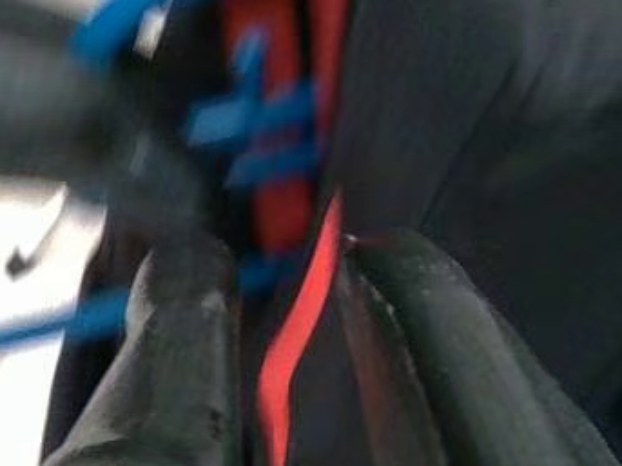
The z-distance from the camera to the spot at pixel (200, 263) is 9 cm.
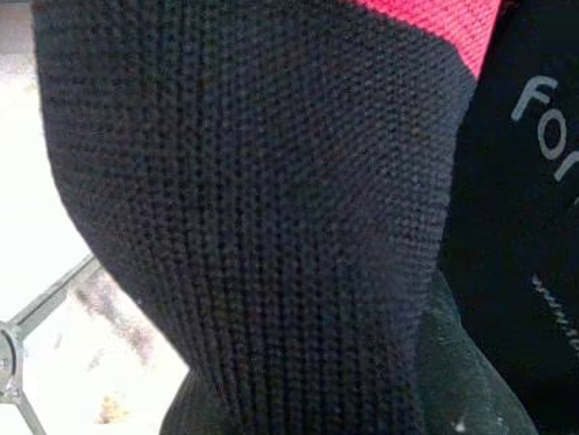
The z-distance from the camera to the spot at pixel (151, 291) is 6 cm.
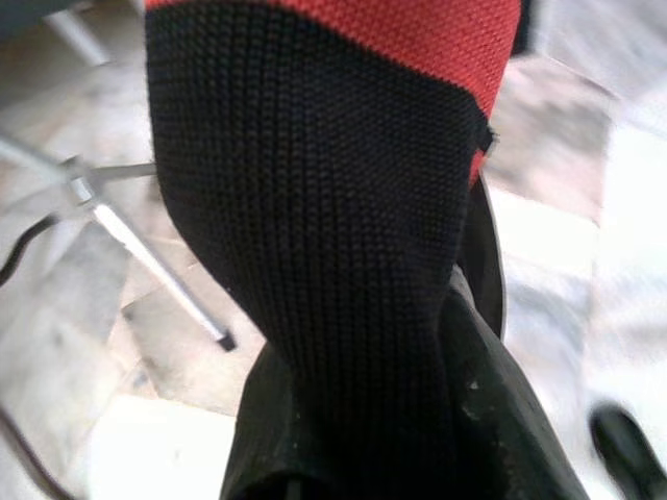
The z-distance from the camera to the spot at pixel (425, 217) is 6 cm.
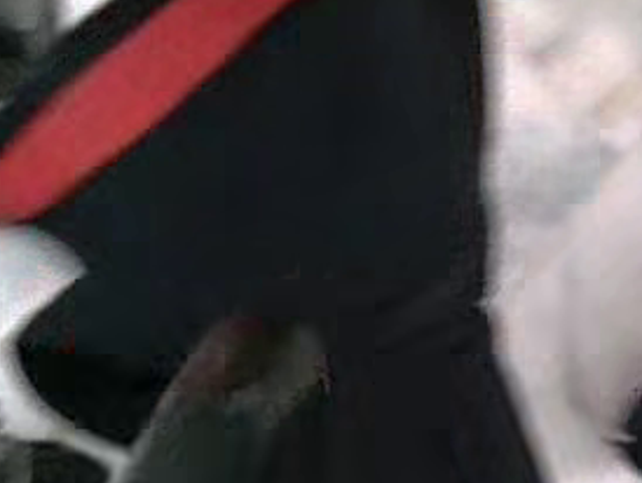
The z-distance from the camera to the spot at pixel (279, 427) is 7 cm.
